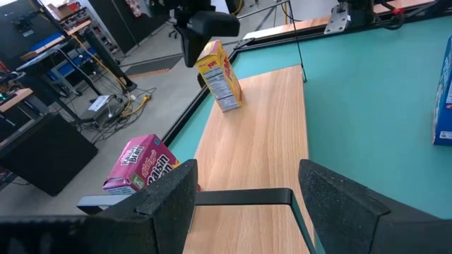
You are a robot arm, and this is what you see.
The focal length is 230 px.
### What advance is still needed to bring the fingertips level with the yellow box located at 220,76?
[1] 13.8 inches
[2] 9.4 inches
[1]

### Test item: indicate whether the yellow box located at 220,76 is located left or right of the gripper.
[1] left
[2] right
[1]

